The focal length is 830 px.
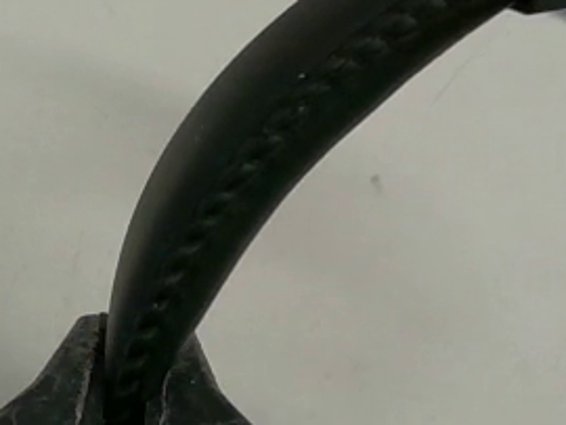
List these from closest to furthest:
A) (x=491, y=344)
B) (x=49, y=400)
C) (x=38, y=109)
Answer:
(x=49, y=400), (x=38, y=109), (x=491, y=344)

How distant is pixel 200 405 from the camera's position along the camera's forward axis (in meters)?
0.100

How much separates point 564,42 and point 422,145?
136mm

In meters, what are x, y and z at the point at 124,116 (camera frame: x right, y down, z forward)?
(-0.083, -0.051, 0.428)

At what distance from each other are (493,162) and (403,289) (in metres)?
0.104

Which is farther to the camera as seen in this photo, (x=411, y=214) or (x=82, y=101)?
(x=411, y=214)

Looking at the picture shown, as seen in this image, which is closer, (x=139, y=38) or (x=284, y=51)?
(x=284, y=51)

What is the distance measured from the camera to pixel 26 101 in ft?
1.355

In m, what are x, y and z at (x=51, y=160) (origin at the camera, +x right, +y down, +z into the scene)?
(-0.117, -0.027, 0.405)

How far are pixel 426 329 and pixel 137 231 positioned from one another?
347 millimetres

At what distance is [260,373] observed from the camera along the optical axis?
1.309 feet

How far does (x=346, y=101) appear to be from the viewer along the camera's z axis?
10.1 centimetres

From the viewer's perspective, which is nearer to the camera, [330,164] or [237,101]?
[237,101]

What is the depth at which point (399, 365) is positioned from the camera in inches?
16.72

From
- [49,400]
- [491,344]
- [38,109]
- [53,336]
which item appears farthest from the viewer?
[491,344]

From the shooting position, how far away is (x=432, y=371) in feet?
1.409

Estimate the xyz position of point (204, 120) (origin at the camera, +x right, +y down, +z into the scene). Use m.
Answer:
(-0.010, -0.012, 0.105)

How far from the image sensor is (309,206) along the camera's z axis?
1.455 ft

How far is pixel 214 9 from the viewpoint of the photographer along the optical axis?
473 millimetres

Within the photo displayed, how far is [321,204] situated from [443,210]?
0.072 metres

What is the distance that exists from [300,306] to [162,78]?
143 millimetres

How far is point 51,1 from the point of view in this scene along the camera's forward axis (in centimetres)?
44.1

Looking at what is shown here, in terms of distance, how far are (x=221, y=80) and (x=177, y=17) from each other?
37.0cm
